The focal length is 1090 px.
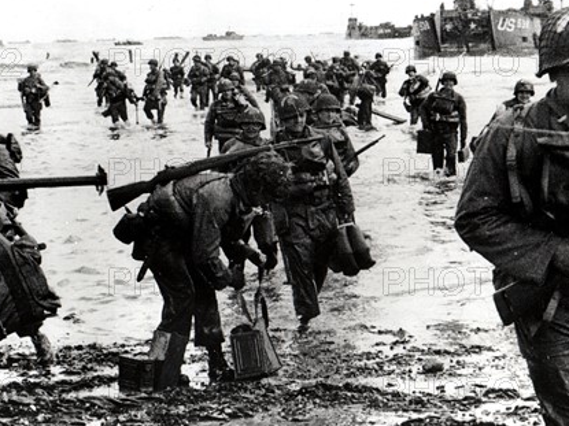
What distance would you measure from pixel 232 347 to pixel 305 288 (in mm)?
1763

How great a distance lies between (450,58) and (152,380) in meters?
44.5

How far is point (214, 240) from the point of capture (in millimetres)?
7103

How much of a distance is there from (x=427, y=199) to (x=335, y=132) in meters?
5.64

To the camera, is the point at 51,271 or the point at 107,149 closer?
the point at 51,271

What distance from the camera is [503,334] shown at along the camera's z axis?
855cm

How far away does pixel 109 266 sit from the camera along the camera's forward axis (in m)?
11.8

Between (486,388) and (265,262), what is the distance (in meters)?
1.83

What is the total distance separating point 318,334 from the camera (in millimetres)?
8873

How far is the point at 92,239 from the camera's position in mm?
13268

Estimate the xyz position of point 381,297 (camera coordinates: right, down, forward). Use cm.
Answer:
(91, 80, 1022)

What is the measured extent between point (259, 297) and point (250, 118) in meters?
2.35

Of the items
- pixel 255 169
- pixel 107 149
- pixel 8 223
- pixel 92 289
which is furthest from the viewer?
pixel 107 149

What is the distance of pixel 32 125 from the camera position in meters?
28.2

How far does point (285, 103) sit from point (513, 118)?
17.4ft

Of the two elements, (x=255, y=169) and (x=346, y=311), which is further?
(x=346, y=311)

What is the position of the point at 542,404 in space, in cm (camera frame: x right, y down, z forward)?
(97, 73, 415)

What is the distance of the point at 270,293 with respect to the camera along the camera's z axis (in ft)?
34.9

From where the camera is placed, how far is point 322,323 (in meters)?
9.30

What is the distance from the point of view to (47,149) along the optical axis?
76.7 feet

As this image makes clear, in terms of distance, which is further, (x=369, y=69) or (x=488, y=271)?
(x=369, y=69)

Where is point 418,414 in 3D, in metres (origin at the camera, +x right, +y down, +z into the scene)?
(0.80, 1.20, 6.50)

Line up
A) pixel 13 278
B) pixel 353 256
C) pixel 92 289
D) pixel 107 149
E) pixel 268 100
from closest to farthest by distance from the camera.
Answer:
pixel 13 278, pixel 353 256, pixel 92 289, pixel 107 149, pixel 268 100
